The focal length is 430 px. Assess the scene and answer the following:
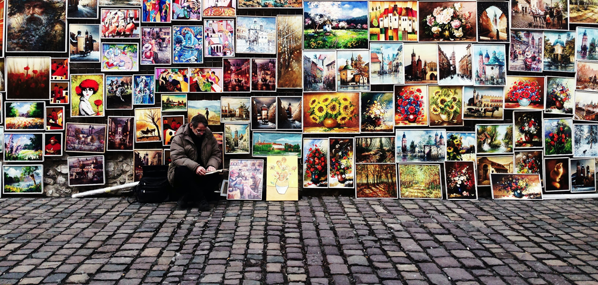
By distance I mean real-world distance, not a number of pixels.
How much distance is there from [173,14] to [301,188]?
3.48 metres

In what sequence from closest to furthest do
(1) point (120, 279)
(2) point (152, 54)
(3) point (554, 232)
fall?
(1) point (120, 279), (3) point (554, 232), (2) point (152, 54)

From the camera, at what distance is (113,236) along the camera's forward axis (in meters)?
4.97

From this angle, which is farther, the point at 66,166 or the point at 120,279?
the point at 66,166

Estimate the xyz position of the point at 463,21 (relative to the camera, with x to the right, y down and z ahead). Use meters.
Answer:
(2.68, -1.97, 7.07)

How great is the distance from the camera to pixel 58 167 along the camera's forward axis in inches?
278

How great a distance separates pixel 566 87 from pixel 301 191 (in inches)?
187

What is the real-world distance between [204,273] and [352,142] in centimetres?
381

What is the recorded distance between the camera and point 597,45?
286 inches

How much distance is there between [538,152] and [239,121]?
4.98 metres

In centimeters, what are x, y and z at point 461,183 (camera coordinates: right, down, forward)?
(263, 66, 704)

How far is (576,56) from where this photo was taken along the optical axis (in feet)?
23.7

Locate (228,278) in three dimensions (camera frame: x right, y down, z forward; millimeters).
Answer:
(-617, 1195, 3816)

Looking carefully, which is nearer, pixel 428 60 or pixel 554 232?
pixel 554 232

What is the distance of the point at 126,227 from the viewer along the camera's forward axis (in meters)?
5.33

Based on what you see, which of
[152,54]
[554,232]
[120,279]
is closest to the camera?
[120,279]

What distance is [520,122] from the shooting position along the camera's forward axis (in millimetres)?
7188

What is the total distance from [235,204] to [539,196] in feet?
16.0

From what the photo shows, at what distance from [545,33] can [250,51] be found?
4.83 m

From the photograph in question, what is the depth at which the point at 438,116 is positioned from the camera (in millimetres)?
7090

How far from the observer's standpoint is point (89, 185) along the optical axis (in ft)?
23.3

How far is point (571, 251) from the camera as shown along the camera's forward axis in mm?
4605

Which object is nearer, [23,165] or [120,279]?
[120,279]
